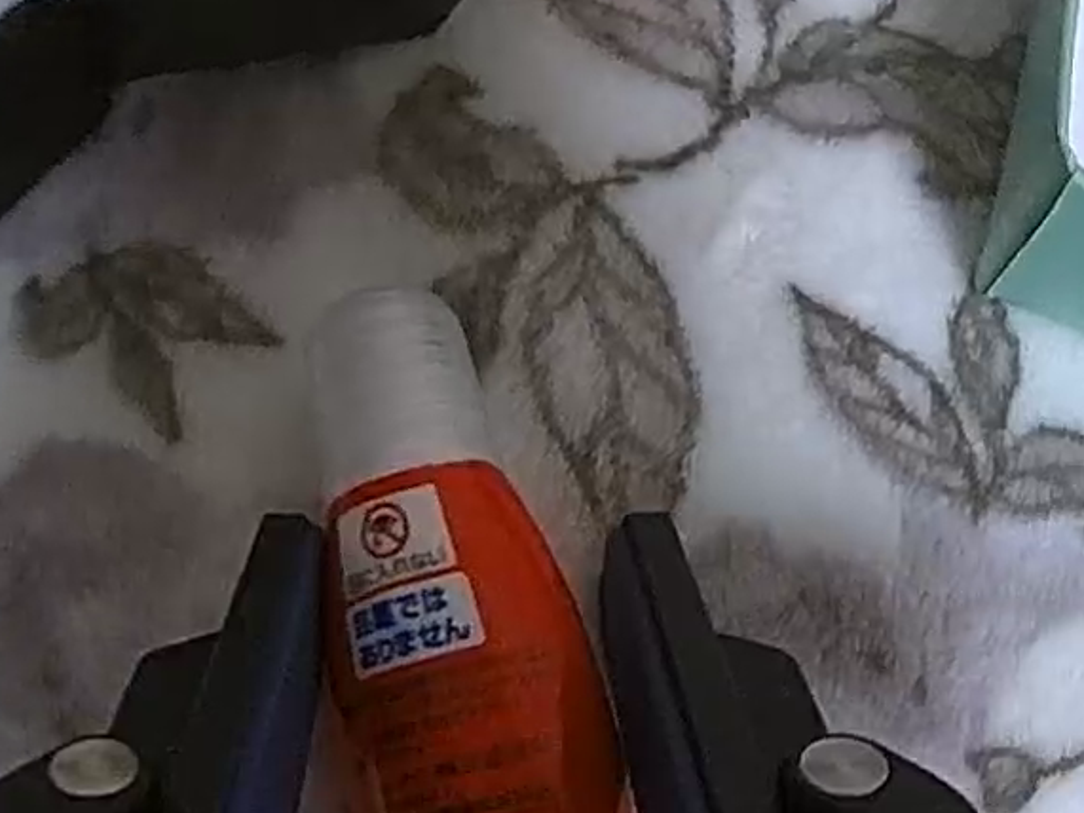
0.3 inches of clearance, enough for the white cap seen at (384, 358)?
no
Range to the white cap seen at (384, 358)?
Depth: 5.0 inches.
